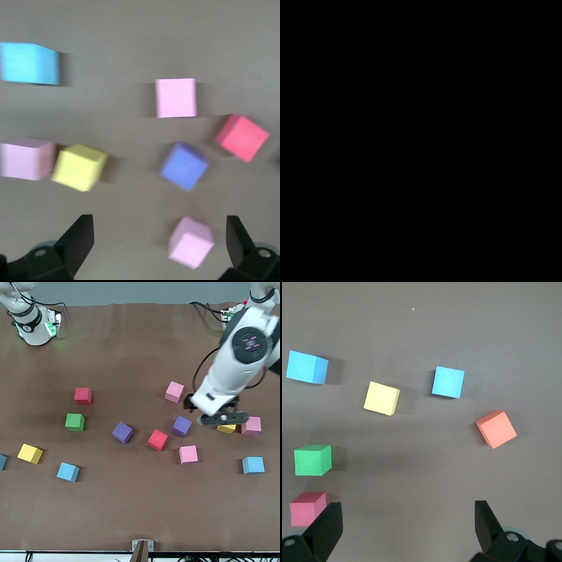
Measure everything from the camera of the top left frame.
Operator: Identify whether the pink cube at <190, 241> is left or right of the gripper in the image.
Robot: right
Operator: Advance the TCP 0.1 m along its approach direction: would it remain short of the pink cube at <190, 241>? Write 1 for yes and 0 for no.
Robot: 1
